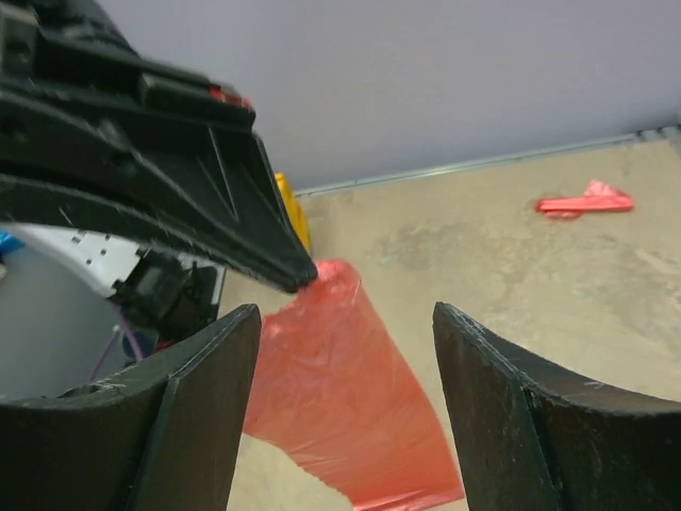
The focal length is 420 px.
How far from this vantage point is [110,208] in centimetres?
15.8

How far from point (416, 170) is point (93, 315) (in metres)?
0.592

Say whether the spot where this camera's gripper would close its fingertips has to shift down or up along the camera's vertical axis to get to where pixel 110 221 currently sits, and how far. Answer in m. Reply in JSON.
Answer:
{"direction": "up", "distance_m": 0.033}

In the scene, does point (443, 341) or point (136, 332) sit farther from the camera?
point (136, 332)

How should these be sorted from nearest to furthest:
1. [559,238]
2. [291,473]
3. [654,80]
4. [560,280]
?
[291,473] → [560,280] → [559,238] → [654,80]

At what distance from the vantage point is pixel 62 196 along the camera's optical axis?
0.152 m

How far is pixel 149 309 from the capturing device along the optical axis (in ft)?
1.652

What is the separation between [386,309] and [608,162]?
411 mm

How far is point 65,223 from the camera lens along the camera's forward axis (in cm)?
15.9

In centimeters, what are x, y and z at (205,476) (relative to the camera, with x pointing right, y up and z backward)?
(-3.3, -4.9, -9.5)

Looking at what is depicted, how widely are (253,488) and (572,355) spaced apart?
39.6 cm

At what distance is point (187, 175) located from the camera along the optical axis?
170mm

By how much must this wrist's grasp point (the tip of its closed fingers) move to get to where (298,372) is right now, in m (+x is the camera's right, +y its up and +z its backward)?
(-0.021, -0.030, -0.034)

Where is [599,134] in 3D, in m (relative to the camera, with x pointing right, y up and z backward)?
(0.425, 0.216, -0.702)

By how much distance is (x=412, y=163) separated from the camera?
2.461 ft

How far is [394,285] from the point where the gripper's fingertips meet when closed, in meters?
0.445

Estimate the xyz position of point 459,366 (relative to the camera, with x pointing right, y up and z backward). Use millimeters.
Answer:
(30, -29, -115)

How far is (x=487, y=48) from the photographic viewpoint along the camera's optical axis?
23.18 inches

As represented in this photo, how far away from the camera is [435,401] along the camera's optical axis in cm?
48.3

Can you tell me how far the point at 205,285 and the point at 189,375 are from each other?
595 millimetres

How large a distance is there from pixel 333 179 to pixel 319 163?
4.5cm

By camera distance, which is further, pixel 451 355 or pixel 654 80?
pixel 654 80

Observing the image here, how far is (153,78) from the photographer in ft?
0.547

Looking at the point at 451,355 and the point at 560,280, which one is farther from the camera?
the point at 560,280

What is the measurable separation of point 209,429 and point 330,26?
1.931ft

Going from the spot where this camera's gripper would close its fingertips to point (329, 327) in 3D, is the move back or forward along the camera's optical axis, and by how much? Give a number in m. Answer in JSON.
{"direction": "forward", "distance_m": 0.025}

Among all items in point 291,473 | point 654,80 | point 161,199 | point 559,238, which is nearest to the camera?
point 161,199
